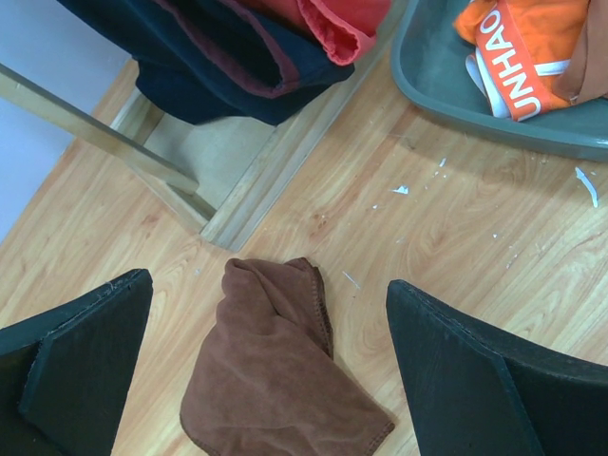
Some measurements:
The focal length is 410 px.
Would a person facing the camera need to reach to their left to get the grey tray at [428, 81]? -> Yes
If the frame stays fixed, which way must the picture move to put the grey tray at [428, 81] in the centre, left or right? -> Left
